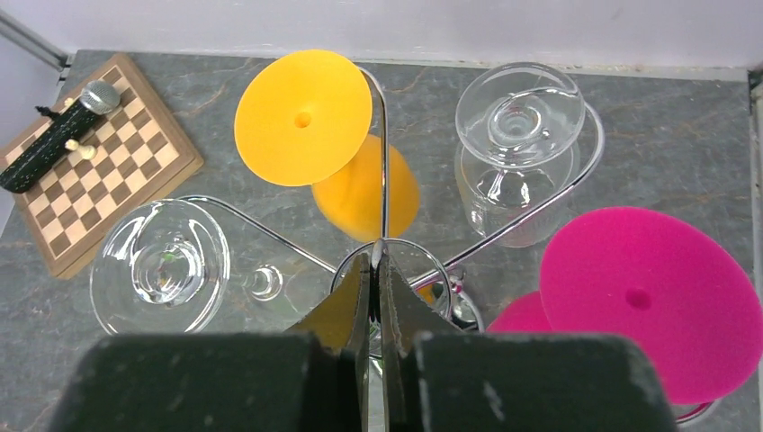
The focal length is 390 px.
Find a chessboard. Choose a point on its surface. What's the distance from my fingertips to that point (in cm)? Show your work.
Where the fingertips would meet: at (376, 262), depth ≈ 14.9 cm
Chessboard: at (88, 193), depth ≈ 61.9 cm
Ahead = object depth − fingertip depth = 61.9 − 14.9 = 47.0 cm
Right of the fingertips ≈ -46.7 cm
Down from the fingertips ≈ -5.6 cm
Distance = √(ahead² + right² + down²) = √(47.0² + (-46.7)² + (-5.6)²) = 66.5 cm
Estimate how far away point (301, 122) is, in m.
0.200
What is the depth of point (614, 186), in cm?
49.8
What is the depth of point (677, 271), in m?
0.167
